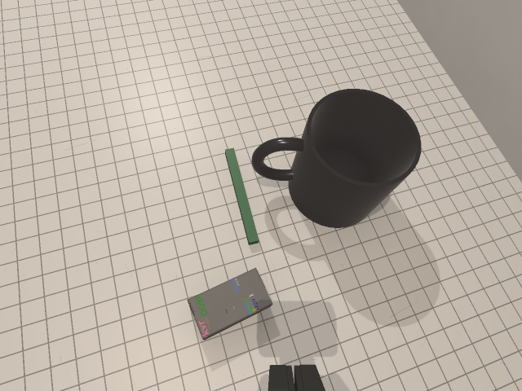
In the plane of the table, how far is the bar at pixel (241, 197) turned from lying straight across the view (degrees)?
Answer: Around 75 deg
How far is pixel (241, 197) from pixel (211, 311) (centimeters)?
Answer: Around 9.9 cm
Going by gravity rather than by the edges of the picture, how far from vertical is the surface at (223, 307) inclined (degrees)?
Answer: Around 90 deg
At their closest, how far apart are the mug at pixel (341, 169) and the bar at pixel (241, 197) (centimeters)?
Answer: Around 2.1 cm
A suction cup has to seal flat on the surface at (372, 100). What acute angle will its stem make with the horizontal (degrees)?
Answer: Around 0 deg
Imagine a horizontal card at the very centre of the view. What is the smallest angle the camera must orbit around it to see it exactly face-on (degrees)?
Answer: Around 25 deg
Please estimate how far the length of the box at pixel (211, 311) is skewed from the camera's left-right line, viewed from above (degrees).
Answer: Around 26 deg
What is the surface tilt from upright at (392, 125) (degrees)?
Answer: Around 0 deg
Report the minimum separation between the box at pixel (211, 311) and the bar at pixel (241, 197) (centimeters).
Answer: Around 2.4 cm
